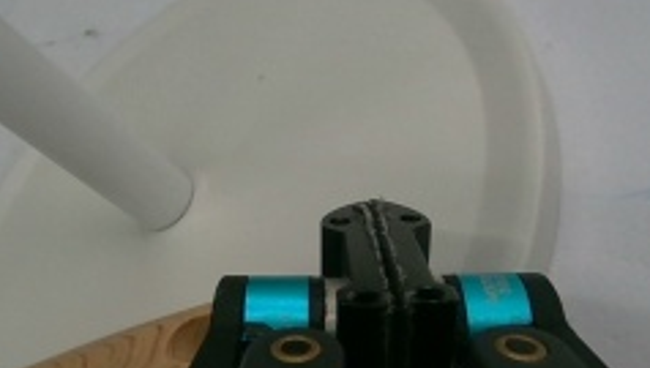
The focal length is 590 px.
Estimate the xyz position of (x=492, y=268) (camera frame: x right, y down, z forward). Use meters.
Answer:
(0.031, 0.016, 0.109)

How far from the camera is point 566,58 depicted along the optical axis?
0.143 metres

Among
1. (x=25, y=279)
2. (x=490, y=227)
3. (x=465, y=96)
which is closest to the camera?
(x=490, y=227)

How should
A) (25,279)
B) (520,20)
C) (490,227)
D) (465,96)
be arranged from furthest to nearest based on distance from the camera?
1. (25,279)
2. (520,20)
3. (465,96)
4. (490,227)

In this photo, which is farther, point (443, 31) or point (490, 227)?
point (443, 31)

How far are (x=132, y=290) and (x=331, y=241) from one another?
0.081 meters

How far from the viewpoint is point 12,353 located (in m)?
0.166

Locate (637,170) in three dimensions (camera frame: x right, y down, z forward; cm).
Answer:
(6.2, -0.2, 11.9)

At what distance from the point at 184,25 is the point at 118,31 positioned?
0.076 metres

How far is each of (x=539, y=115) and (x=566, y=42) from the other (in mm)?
32

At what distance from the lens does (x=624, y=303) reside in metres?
0.106

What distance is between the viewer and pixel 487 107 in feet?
0.426

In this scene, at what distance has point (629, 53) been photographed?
0.443 ft

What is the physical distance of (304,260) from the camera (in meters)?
0.127

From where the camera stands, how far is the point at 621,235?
0.371 ft

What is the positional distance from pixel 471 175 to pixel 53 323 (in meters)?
0.122

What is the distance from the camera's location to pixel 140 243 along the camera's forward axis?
0.534 ft

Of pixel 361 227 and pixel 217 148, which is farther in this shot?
pixel 217 148

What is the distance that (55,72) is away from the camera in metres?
0.134

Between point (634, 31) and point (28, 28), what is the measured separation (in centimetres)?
32.2

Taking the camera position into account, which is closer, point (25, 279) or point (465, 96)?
point (465, 96)

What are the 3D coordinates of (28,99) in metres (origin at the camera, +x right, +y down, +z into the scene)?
(-0.066, -0.019, 0.131)

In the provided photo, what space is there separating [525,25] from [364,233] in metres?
0.090
